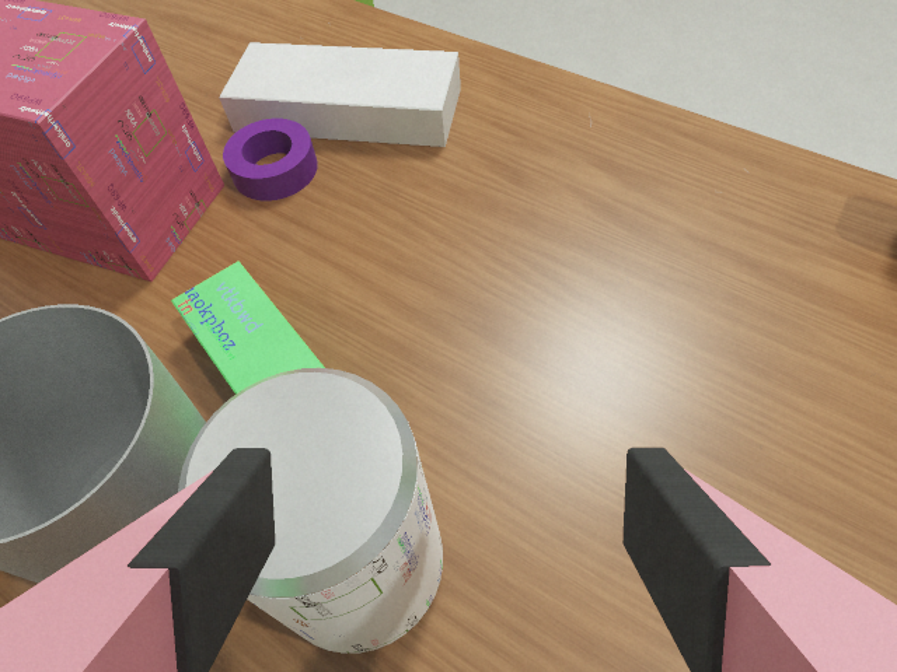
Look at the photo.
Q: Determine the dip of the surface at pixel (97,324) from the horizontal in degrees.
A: approximately 90°
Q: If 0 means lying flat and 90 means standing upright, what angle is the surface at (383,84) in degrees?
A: approximately 0°
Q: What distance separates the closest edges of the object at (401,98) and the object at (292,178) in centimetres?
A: approximately 0.4 centimeters
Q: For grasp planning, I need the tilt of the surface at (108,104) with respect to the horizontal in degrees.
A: approximately 90°
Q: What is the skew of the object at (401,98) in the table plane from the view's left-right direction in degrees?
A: approximately 10°
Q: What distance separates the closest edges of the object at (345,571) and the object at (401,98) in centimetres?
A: approximately 23.1 centimeters
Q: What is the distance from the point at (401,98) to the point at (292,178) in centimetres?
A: approximately 8.5 centimeters
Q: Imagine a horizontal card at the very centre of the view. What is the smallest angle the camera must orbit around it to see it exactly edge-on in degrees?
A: approximately 56°
